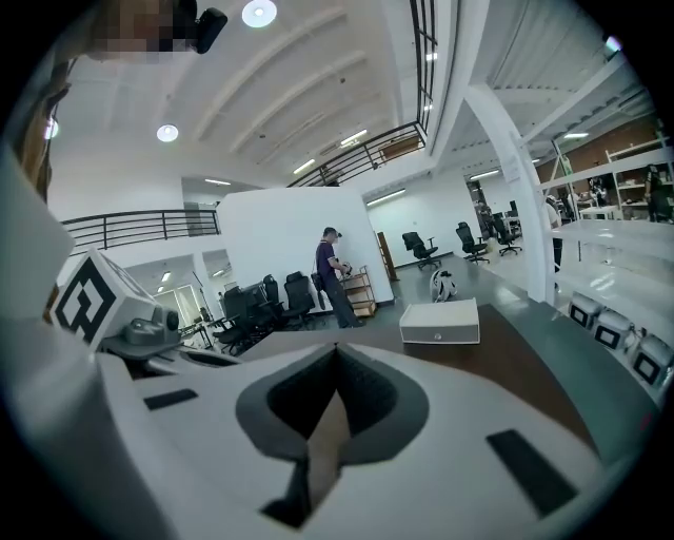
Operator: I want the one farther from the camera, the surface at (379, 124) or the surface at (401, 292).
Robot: the surface at (379, 124)
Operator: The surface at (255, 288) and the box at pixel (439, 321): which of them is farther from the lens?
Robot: the surface at (255, 288)
